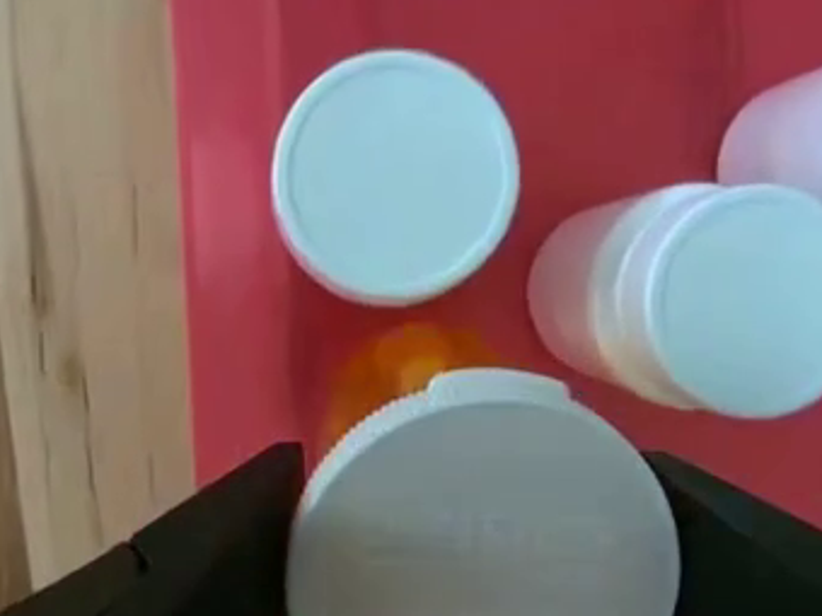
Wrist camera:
To be in the horizontal centre of the wrist-camera image, the white bottle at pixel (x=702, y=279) would need to be nudged to the left.
The white bottle is placed, relative to the white cap at pixel (x=395, y=146), to the right in this shot.
Considering only the image's vertical axis, the way the white cap at pixel (x=395, y=146) lies from the white bottle is up.
